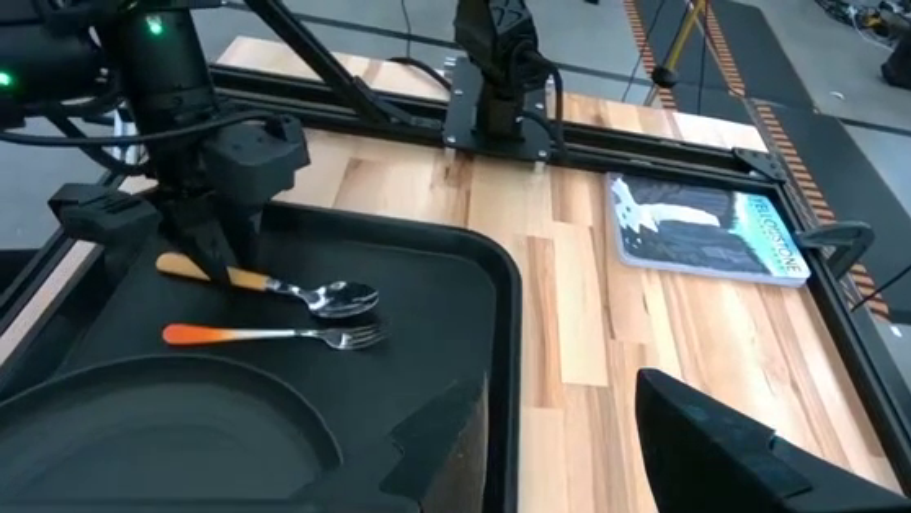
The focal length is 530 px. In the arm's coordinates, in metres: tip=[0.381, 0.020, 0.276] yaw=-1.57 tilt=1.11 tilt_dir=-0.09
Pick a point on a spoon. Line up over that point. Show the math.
Spoon: pixel (343, 299)
Spot straight below the gripper: below the picture
Error right in the picture ≈ -0.116 m
Error up in the picture ≈ 0.246 m
Picture right, in the arm's axes = (cos(yaw), sin(yaw)) = (cos(-1.57), sin(-1.57)) = (0.001, -1.000)
Picture up, in the arm's axes = (-sin(yaw), cos(yaw)) = (1.000, 0.001)
Move = error right × picture right + error up × picture up = -0.116 × (0.001, -1.000) + 0.246 × (1.000, 0.001) = (0.246, 0.116) m
Target = tip + move = (0.381, 0.020) + (0.246, 0.116) = (0.627, 0.136) m
Length of the move = √(0.246² + 0.116²) = 0.272 m
Lined up already (within 0.02 m)? 0.272 ≥ 0.02, so no
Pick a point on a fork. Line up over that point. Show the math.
Fork: pixel (346, 340)
Spot straight below the gripper: below the picture
Error right in the picture ≈ -0.105 m
Error up in the picture ≈ 0.208 m
Picture right, in the arm's axes = (cos(yaw), sin(yaw)) = (cos(-1.57), sin(-1.57)) = (0.001, -1.000)
Picture up, in the arm's axes = (-sin(yaw), cos(yaw)) = (1.000, 0.001)
Move = error right × picture right + error up × picture up = -0.105 × (0.001, -1.000) + 0.208 × (1.000, 0.001) = (0.208, 0.105) m
Target = tip + move = (0.381, 0.020) + (0.208, 0.105) = (0.589, 0.125) m
Length of the move = √(0.208² + 0.105²) = 0.233 m
Lined up already (within 0.02 m)? 0.233 ≥ 0.02, so no
